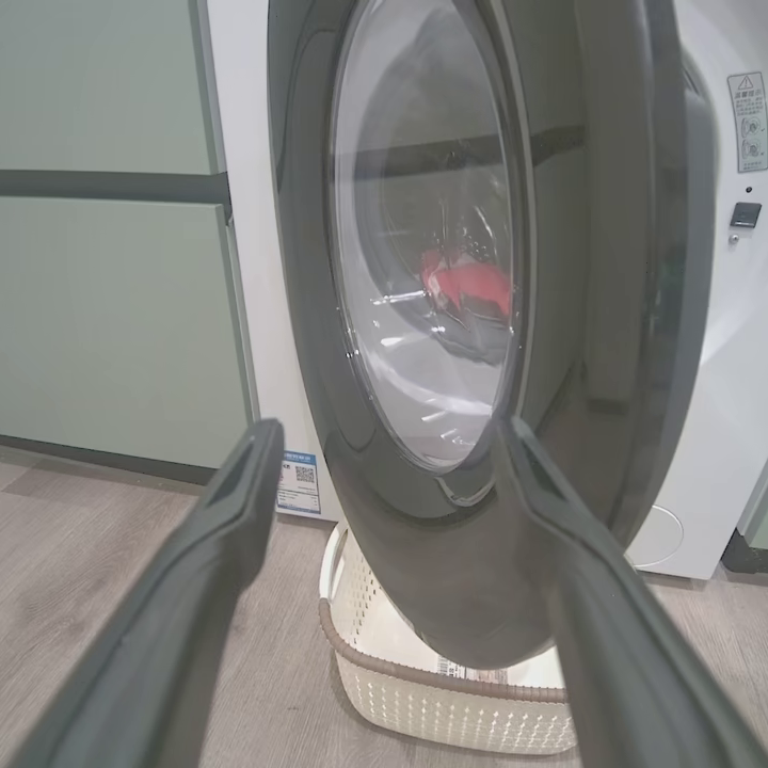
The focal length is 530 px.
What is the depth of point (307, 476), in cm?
75.7
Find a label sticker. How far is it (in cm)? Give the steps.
Position in the image: (747, 83)
Opposite edges: (745, 74), (755, 171)
Size in the image = √((755 - 745)² + (171 - 74)²) = 98 px
Real size ≈ 8.3 cm
Distance = focal length · real size / size in the image = 530 · 8.3 / 98 = 44.9 cm
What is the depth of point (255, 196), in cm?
56.2
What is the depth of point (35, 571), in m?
0.746
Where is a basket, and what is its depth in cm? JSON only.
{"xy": [495, 710], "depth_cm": 47.0}
